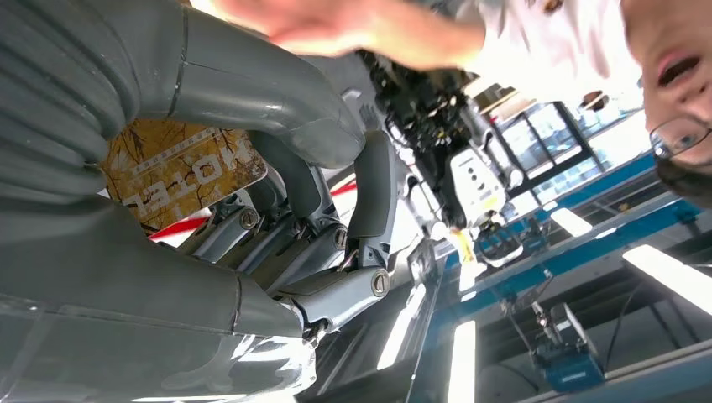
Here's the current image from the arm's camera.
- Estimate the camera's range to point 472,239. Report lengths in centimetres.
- 207.6 centimetres
